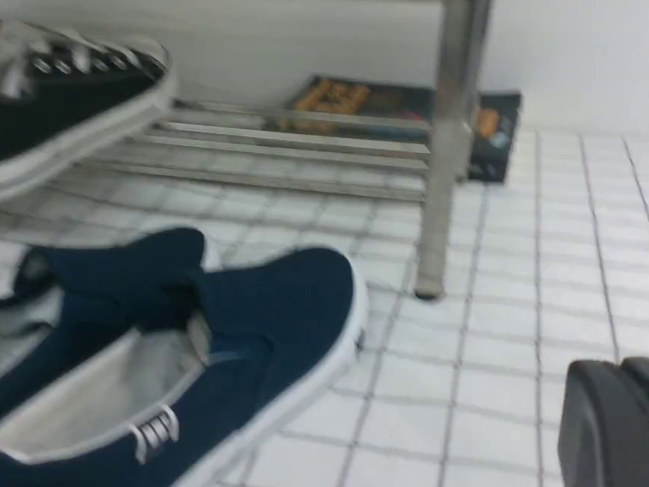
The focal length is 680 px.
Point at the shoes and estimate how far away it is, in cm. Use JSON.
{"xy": [268, 310], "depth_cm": 39.4}
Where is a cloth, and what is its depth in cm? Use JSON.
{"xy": [635, 272], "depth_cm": 54.4}
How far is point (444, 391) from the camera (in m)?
0.42
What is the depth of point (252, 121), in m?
0.74
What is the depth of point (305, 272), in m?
0.45
